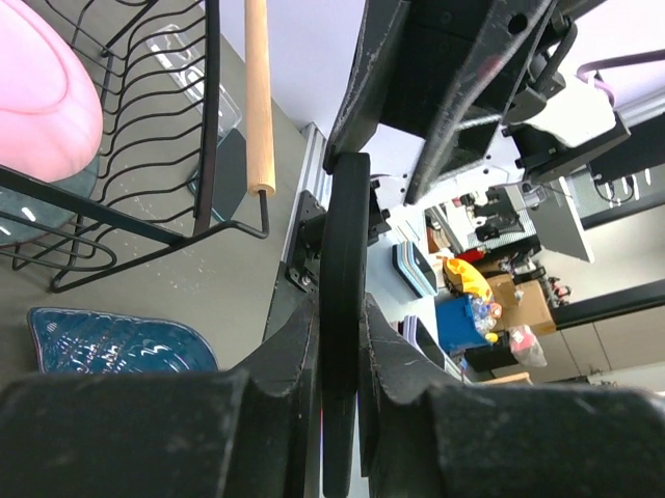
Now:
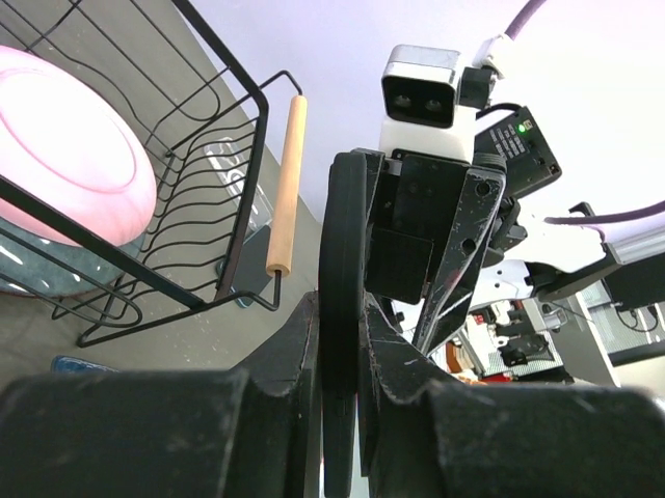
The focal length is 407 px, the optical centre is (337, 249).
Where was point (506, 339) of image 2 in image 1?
[484, 219]
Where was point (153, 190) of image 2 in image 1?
[95, 103]
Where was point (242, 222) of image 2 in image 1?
[210, 134]
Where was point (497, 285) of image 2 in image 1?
[485, 171]
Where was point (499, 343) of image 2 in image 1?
[477, 224]
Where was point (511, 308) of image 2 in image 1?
[489, 189]
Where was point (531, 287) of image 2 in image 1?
[522, 170]
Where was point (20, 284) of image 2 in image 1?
out of view
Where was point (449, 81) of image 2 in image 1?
out of view
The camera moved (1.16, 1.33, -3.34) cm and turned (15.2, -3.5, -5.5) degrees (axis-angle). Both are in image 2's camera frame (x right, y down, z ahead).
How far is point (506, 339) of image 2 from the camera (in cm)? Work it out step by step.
In image 1: (484, 219)
Lens distortion: small
With the camera's turn undone = (484, 219) rotated by (-15.2, 3.5, 5.5) degrees = (513, 345)
Parallax in x = 513 - 506 = 7 px, too small to triangulate
Depth by eye ≈ 151.4 cm
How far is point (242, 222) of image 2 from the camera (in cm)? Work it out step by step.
In image 1: (210, 134)
Lens distortion: small
With the camera's turn undone = (210, 134) rotated by (-15.2, 3.5, 5.5) degrees = (247, 236)
Parallax in y = 236 - 222 = 14 px
Pixels from centre = 236 - 249 = -13 px
Depth = (focal length × move down - pixels from centre × move ahead) / parallax = (407 × 1.33 - (-13) × (-3.34)) / 14 = (541.31 - 43.42) / 14 = 497.89 / 14 = 35.6 cm
